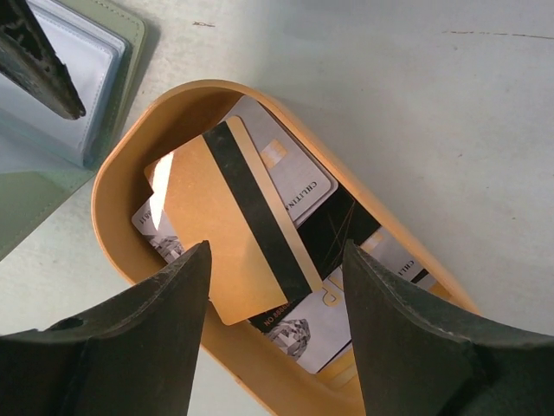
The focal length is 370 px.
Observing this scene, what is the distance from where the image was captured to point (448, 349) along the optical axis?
58 mm

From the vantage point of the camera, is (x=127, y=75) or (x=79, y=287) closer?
(x=127, y=75)

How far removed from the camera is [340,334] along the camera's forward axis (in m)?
0.19

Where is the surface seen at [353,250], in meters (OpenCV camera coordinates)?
(0.028, 0.015, 0.135)

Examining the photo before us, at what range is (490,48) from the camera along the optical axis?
0.16 m

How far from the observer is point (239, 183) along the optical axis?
6.52 inches

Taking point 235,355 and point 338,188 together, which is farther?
point 235,355

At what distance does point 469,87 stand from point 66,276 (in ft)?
0.80

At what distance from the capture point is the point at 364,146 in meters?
0.18

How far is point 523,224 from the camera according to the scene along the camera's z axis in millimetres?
176

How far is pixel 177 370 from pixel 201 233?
7.9cm

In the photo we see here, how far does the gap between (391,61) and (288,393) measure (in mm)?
167

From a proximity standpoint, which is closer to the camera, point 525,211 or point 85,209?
point 525,211

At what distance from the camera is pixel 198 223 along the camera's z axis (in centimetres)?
17.3

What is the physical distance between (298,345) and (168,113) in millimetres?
130

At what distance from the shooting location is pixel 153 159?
0.567 ft

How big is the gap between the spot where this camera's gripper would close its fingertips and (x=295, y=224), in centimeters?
2.1

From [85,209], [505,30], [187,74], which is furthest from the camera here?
[85,209]

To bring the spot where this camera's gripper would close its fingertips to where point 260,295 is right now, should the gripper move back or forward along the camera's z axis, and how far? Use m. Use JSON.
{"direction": "forward", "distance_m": 0.024}

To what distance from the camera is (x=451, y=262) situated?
7.33 inches

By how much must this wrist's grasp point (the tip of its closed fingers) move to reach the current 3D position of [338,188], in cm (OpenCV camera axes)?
(2.7, -2.5, 1.2)

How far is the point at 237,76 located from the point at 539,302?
0.19 m

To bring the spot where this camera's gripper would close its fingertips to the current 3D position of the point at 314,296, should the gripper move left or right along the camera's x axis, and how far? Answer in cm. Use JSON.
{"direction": "right", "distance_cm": 1.9}

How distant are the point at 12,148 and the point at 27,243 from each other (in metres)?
0.07

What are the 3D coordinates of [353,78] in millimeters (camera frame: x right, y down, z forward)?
(35, -60, 172)

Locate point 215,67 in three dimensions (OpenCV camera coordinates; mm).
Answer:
(-30, -68, 181)

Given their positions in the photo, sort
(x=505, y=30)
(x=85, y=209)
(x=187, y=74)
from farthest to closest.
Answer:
(x=85, y=209), (x=187, y=74), (x=505, y=30)
